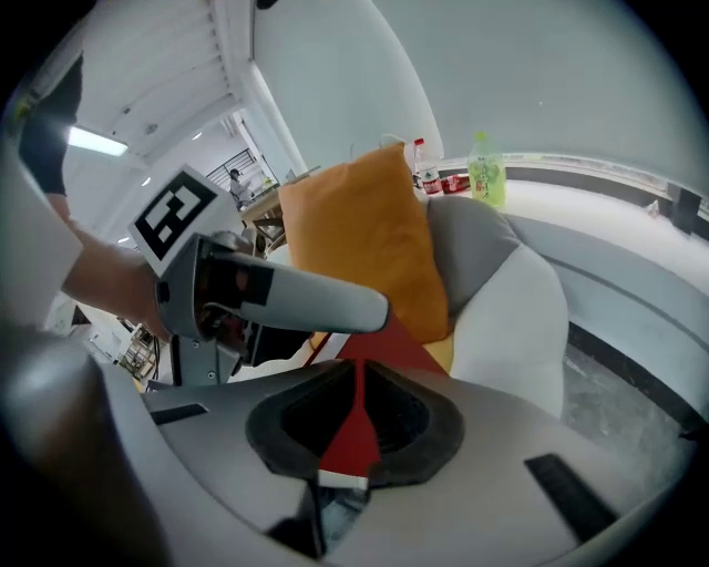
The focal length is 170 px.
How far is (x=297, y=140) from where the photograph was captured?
5.118 feet

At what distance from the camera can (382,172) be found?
0.348 meters

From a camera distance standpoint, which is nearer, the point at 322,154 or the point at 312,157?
the point at 322,154

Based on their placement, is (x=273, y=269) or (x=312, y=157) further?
(x=312, y=157)

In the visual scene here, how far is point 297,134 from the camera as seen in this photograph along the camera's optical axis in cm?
147.6

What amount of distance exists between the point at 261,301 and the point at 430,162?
63.3 centimetres

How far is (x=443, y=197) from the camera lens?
41.7 cm

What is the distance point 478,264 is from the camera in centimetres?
34.1

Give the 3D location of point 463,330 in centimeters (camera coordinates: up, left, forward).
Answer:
(-12.0, -24.4, 33.0)

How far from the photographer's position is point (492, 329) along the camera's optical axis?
27.2cm

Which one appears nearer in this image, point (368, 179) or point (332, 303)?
point (332, 303)

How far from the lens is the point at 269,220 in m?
1.524

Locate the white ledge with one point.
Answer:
[598, 214]

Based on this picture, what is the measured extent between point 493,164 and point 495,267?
0.265 meters

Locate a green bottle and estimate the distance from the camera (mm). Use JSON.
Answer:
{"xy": [485, 168], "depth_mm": 320}

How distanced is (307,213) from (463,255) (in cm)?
39.4

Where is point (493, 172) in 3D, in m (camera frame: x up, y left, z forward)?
(0.269, -0.352, 0.312)

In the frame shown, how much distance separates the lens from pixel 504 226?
0.307m

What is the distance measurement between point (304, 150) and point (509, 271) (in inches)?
85.67
